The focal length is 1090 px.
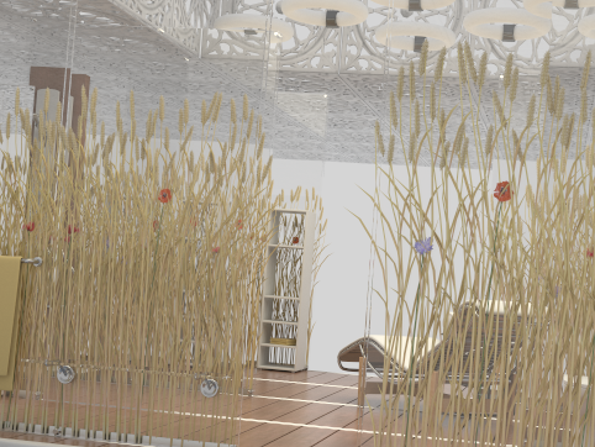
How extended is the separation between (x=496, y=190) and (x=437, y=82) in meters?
0.43

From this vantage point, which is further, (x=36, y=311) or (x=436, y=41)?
(x=36, y=311)

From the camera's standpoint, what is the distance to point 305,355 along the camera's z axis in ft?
33.5

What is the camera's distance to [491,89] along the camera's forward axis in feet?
12.3

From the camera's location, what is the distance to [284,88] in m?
11.3

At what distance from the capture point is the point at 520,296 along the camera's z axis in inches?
145

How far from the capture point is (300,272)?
10.3 m

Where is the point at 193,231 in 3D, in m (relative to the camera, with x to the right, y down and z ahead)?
(-0.50, 0.04, 5.29)

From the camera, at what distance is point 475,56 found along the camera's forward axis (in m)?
3.77

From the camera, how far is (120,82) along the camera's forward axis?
5424 mm

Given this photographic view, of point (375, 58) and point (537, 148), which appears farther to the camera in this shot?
point (375, 58)

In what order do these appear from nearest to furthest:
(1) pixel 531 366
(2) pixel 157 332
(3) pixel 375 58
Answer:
(1) pixel 531 366 → (2) pixel 157 332 → (3) pixel 375 58

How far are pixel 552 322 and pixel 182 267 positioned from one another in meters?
2.17

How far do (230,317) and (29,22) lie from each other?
1.80 m

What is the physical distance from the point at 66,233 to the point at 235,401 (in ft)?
3.87

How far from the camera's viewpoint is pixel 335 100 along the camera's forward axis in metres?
11.8

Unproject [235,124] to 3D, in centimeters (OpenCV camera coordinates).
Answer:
(-30, -47, 527)

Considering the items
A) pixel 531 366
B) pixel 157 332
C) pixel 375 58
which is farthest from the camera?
pixel 375 58

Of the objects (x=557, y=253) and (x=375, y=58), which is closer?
(x=557, y=253)

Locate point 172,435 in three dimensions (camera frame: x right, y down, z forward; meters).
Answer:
(-0.60, 1.01, 5.24)

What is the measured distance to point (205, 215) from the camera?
5275mm

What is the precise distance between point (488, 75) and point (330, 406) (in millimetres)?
4100

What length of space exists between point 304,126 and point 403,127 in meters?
6.59
